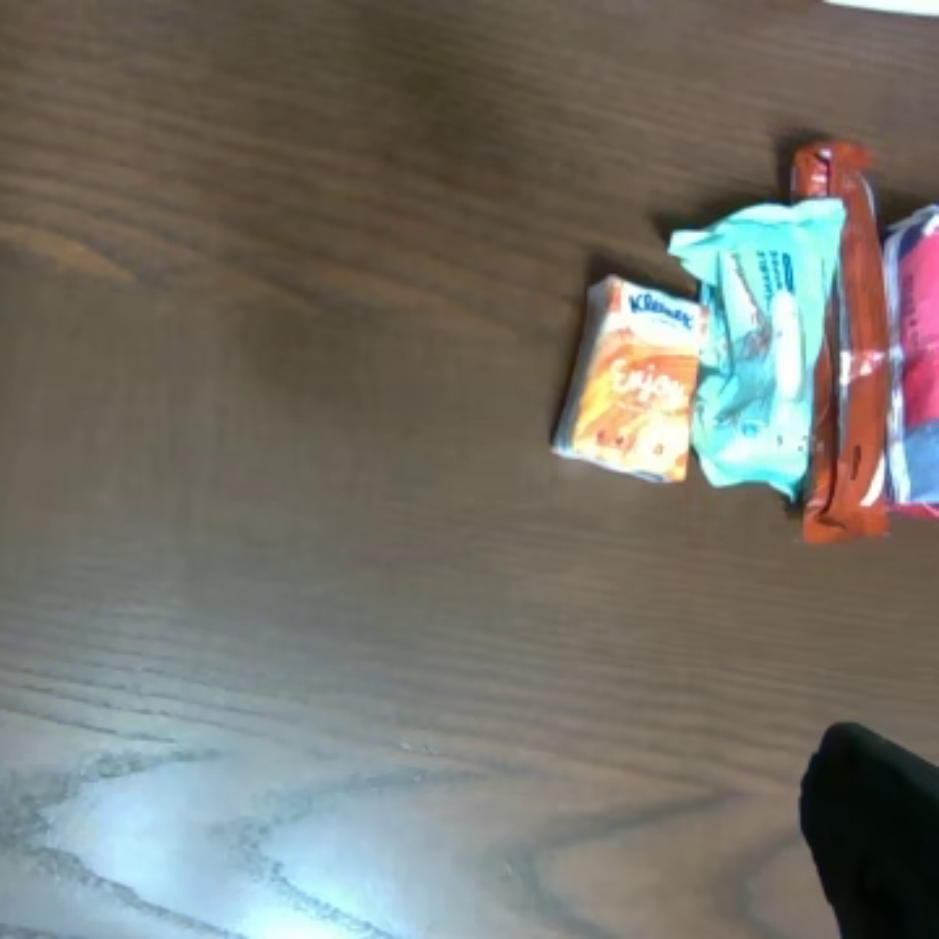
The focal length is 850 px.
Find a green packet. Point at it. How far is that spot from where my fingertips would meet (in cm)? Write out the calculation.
Where the fingertips would meet: pixel (389, 770), depth ≈ 9.5 cm
Green packet: pixel (760, 259), depth ≈ 33.6 cm
Ahead = object depth − fingertip depth = 33.6 − 9.5 = 24.1 cm
Right of the fingertips ≈ 14.5 cm
Down from the fingertips ≈ -11.8 cm
Distance = √(ahead² + right² + down²) = √(24.1² + 14.5² + (-11.8)²) = 30.5 cm
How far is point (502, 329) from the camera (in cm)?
36.2
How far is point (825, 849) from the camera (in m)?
0.092
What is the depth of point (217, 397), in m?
0.343
